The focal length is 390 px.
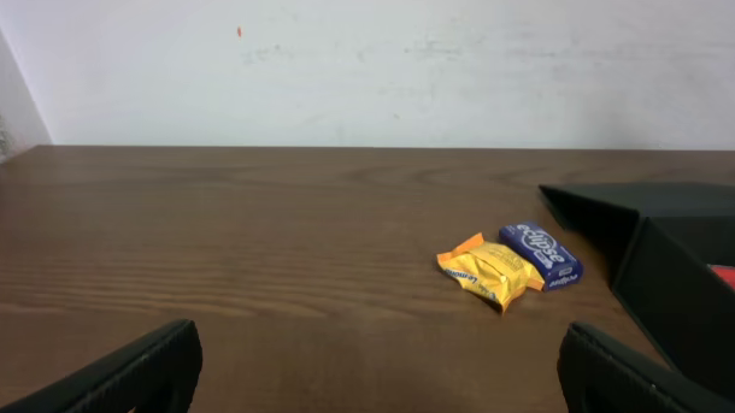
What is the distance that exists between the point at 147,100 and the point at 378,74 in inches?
13.94

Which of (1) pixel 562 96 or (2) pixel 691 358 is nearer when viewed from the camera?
(2) pixel 691 358

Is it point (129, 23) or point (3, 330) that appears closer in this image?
point (3, 330)

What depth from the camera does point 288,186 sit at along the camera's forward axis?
1.675ft

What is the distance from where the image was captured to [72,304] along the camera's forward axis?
0.335m

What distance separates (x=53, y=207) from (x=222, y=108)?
9.83 inches

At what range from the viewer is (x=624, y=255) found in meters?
0.316

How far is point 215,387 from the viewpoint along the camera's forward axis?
0.269 meters

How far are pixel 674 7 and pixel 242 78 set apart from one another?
59.3cm

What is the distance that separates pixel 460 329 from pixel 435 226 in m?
0.142

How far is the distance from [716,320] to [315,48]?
0.514 meters

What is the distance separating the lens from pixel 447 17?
0.515 metres

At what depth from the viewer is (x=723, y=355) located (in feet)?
0.766

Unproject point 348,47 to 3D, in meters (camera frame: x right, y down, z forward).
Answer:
(-0.026, -0.221, 0.541)

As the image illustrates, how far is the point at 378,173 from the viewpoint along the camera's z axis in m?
0.534

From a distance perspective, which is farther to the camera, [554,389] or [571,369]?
[554,389]

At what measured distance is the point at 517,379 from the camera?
10.60 inches

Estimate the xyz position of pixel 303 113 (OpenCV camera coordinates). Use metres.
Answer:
(-0.097, -0.141, 0.595)

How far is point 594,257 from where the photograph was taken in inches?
14.99

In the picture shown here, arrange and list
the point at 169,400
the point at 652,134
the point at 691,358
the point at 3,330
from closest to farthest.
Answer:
the point at 169,400 < the point at 691,358 < the point at 3,330 < the point at 652,134

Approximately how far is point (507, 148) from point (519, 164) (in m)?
0.062

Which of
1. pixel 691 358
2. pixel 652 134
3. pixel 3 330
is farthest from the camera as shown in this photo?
pixel 652 134

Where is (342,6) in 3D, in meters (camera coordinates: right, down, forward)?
(-0.032, -0.265, 0.514)
